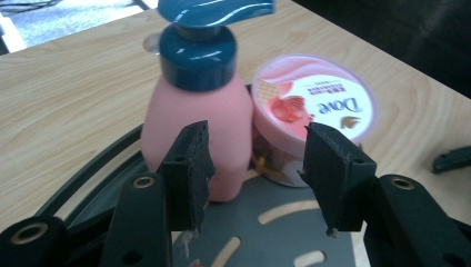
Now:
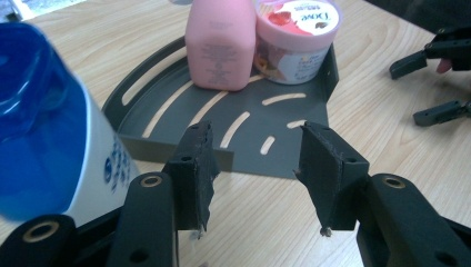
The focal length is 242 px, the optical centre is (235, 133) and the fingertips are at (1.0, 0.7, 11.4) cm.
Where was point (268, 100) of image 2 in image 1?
[266, 215]
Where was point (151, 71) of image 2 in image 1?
[97, 176]
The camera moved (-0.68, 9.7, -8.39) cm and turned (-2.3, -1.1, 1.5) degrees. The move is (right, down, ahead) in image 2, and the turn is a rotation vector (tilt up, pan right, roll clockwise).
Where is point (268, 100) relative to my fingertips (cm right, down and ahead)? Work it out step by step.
Match in image 1: (266, 215)
Lens distortion: small
With the camera's turn undone = (266, 215) rotated by (2.3, 1.1, -1.5) degrees = (272, 204)
Disparity in y = 204 - 100 = 104 px
Pixels from centre = 204 - 133 = 71 px
Depth = (focal length * move down - pixels from centre * move ahead) / disparity = (242 * 9.7 - 71 * (-8.39)) / 104 = (2347.4 - (-595.69)) / 104 = 2943.09 / 104 = 28.3 cm
Right of the camera = (x - centre x) * depth / focal length = (268 - 235) * 28.3 / 242 = 3.9 cm
Down from the camera = (y - centre y) * depth / focal length = (100 - 133) * 28.3 / 242 = -3.9 cm
From the fingertips = (right, down, depth) - fingertips = (3.9, -3.9, 28.3) - (1.0, 0.7, 11.4) = (2.9, -4.6, 16.9) cm
Would closing now pinch that exact spot? no
